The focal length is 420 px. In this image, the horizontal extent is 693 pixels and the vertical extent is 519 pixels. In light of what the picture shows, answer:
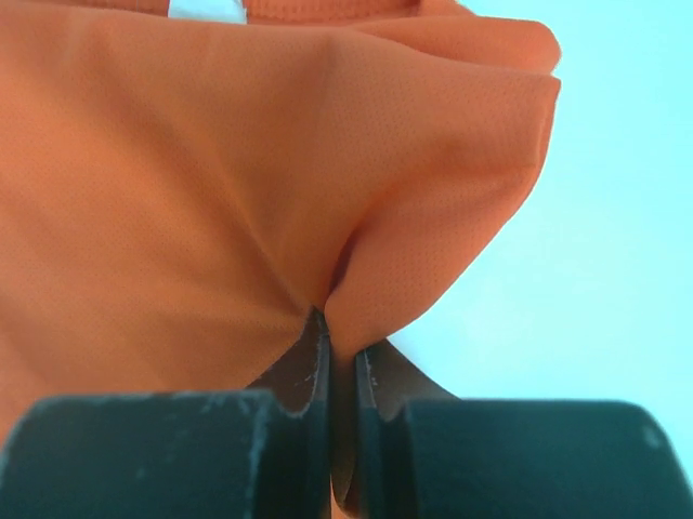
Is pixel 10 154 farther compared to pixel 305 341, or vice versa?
pixel 10 154

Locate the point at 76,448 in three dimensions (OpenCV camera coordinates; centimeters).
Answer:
(-2.0, 1.4, 3.1)

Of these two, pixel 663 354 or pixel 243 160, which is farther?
pixel 663 354

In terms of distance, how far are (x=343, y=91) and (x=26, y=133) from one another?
0.114m

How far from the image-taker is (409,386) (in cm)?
7.9

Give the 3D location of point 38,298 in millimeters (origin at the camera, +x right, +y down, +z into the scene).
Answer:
(-113, 12, 151)

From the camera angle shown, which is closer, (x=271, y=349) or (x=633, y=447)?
(x=633, y=447)

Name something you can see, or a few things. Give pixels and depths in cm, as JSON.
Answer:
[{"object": "orange cloth", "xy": [217, 195], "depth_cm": 14.5}]

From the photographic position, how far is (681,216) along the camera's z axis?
0.656 feet

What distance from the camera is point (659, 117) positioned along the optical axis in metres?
0.189

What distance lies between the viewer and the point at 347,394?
10.6 cm

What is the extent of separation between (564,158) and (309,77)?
12.5cm

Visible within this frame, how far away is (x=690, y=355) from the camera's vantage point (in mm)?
212

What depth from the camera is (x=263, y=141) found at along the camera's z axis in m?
0.135

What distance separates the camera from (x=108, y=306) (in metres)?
0.152

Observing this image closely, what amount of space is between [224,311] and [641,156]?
19.6 centimetres

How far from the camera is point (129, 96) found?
14.0 cm

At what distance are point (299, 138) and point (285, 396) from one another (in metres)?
0.082
